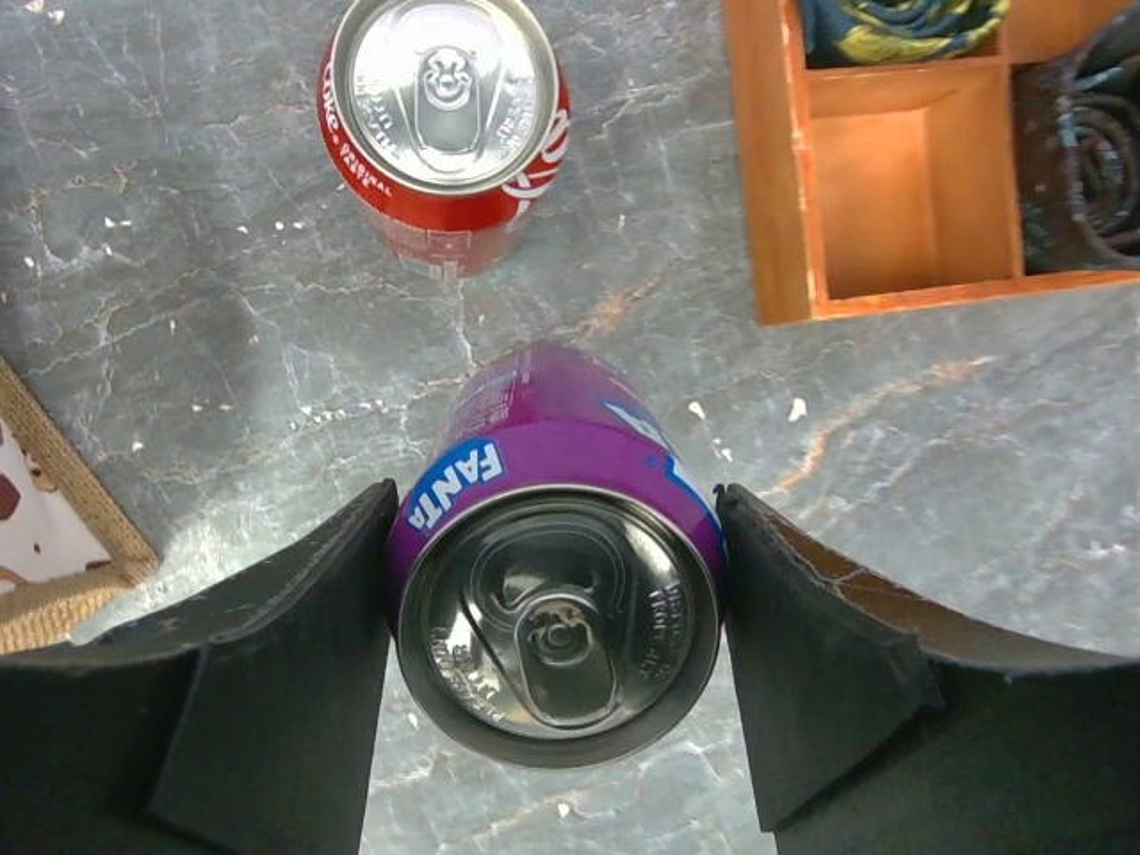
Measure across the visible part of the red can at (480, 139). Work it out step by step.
Physical size: about 6.1 cm
Endpoints: (325, 139), (567, 139)
Apparent size = 567 - 325 = 242 px
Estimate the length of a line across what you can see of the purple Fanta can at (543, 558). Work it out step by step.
Physical size: about 6.1 cm
Endpoints: (413, 490), (717, 649)
Apparent size = sqrt((717 - 413)^2 + (649 - 490)^2) = 343 px
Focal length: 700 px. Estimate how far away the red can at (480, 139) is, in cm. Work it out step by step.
Depth = focal length * physical size / apparent size = 700 * 6.1 / 242 = 17.6 cm
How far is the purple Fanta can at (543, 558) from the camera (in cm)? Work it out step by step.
Depth = focal length * physical size / apparent size = 700 * 6.1 / 343 = 12.4 cm
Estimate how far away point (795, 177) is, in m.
0.25
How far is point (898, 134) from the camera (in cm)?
30.3
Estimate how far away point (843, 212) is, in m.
0.30
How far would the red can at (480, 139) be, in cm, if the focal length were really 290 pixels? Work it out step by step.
Depth = focal length * physical size / apparent size = 290 * 6.1 / 242 = 7.3 cm
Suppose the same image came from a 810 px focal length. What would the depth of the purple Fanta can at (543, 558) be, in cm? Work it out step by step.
Depth = focal length * physical size / apparent size = 810 * 6.1 / 343 = 14.4 cm
